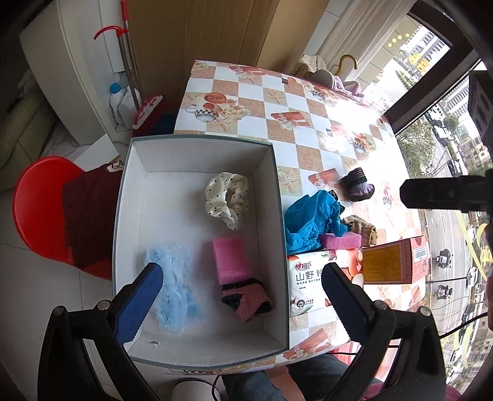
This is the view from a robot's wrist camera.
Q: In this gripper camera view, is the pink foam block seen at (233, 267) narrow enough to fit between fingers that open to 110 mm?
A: Yes.
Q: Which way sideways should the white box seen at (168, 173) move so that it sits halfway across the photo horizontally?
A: Right.
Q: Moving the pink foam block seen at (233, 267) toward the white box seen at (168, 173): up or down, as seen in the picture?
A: Up.
